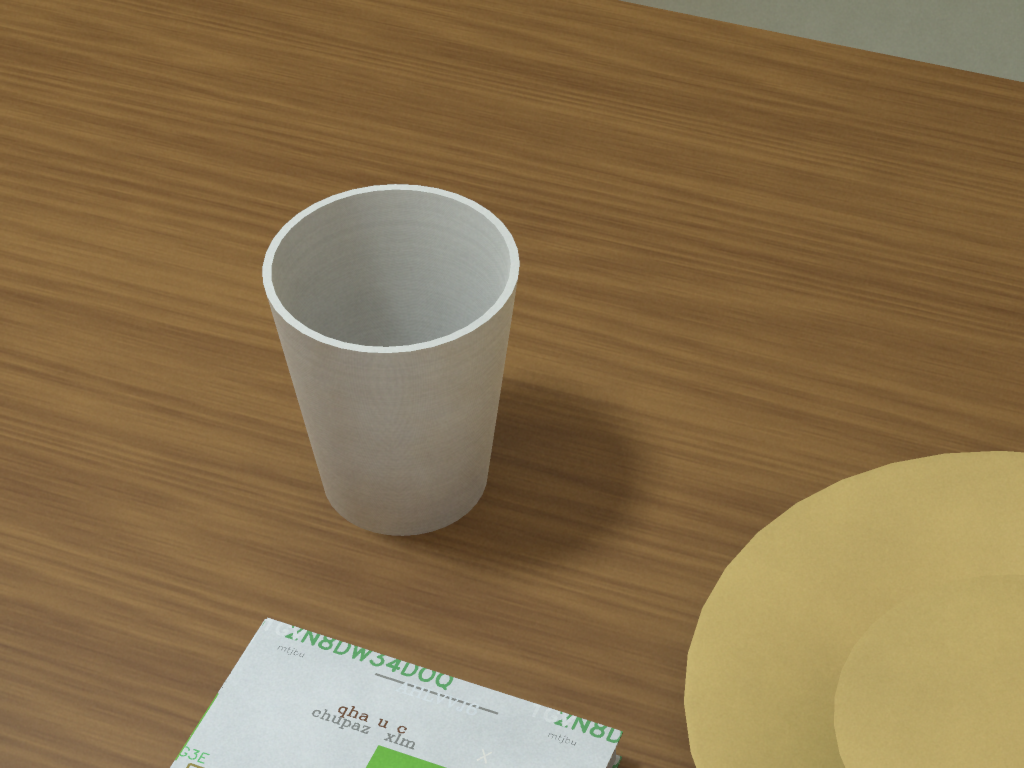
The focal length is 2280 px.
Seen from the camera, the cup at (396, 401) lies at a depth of 769 mm.
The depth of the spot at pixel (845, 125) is 1001 mm.
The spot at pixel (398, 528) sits 826 mm from the camera.
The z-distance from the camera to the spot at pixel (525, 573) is 816 mm.
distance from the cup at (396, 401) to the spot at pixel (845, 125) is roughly 320 mm
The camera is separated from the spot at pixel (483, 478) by 836 mm.
